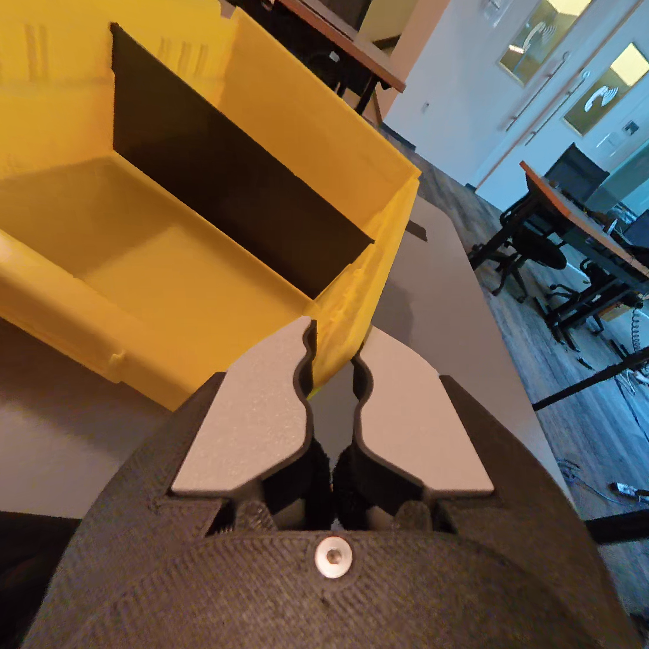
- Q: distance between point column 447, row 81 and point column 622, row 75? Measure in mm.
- around 1966 millimetres
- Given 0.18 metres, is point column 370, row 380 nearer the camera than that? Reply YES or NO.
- YES
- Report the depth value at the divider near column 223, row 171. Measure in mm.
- around 221 millimetres
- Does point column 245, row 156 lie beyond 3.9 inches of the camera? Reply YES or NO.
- YES
